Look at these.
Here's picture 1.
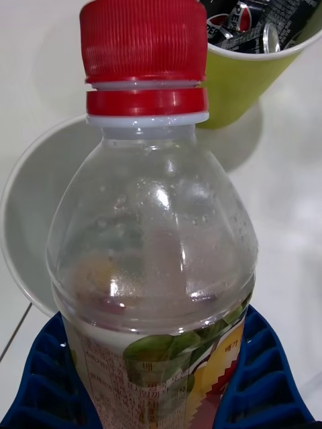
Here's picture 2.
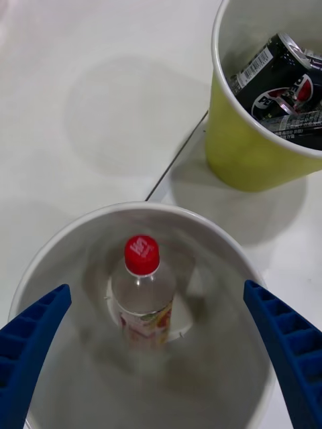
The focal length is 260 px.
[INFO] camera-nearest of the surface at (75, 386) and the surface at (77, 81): The surface at (75, 386).
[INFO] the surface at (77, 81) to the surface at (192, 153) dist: 24.8 cm.
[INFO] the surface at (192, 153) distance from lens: 45.2 cm.
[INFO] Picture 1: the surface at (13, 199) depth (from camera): 24.4 cm.
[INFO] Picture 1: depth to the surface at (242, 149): 48.0 cm.
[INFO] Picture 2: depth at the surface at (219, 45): 24.9 cm.
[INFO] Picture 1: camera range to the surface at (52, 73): 48.8 cm.
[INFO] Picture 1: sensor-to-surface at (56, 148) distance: 26.7 cm.
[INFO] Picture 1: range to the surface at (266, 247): 46.5 cm.
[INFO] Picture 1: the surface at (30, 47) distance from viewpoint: 49.2 cm.
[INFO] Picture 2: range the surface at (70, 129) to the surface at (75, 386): 38.8 cm.
